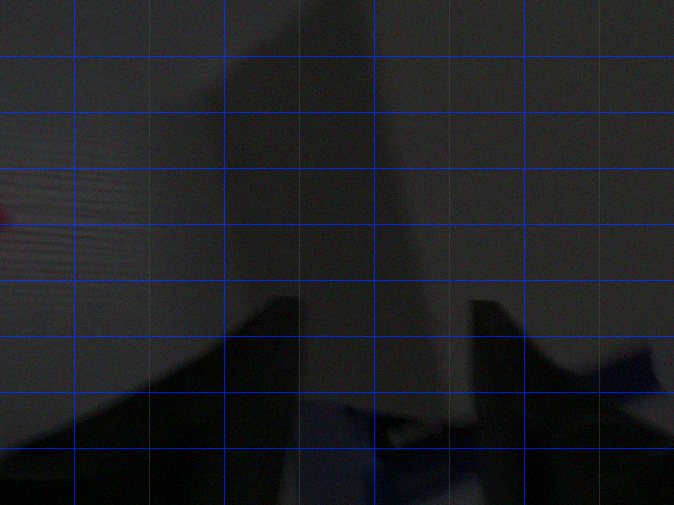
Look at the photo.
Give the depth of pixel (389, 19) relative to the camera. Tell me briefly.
27.2 cm from the camera.
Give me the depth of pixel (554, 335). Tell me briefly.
Looks like 29.6 cm.
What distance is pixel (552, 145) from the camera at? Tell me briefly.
It's about 30.8 cm away.
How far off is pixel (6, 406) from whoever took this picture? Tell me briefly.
It's 34.6 cm away.
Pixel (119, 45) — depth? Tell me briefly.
Pixel (119, 45) sits about 38.6 cm away.
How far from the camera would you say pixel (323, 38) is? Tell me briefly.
It's about 29.6 cm away.
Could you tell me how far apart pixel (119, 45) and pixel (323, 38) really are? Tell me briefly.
14.1 cm or so.
